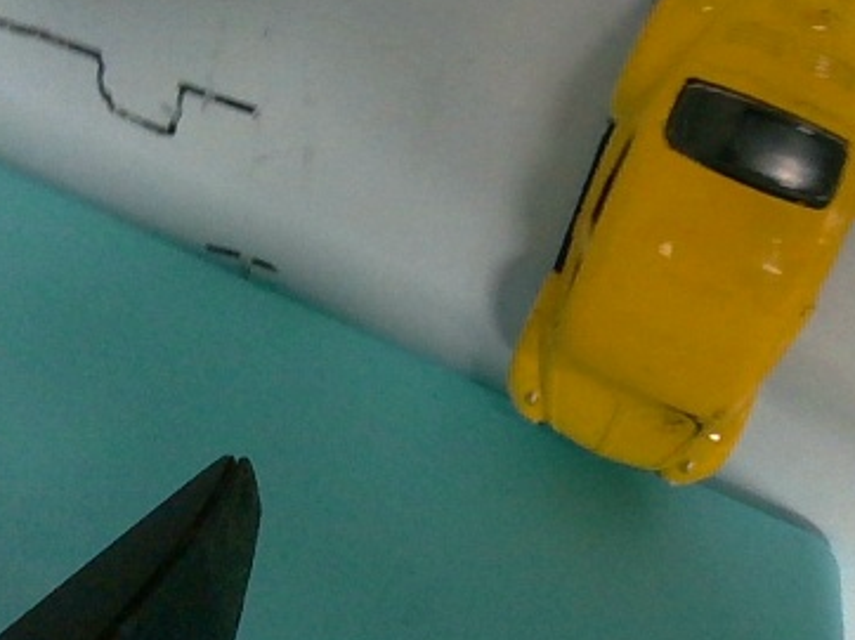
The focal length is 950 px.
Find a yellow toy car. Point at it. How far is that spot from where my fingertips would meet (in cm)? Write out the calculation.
Where the fingertips would meet: at (618, 465), depth ~ 10.2 cm
Yellow toy car: at (726, 218), depth ~ 14.1 cm
Forward = object depth - fingertip depth = 14.1 - 10.2 = 3.9 cm
Right of the fingertips ~ 1.9 cm
Down from the fingertips ~ -2.8 cm
Total distance = sqrt(forward**2 + right**2 + down**2) = sqrt(3.9**2 + 1.9**2 + (-2.8)**2) = 5.2 cm
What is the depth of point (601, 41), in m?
0.172
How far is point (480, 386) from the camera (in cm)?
21.7
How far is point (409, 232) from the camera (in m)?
0.207
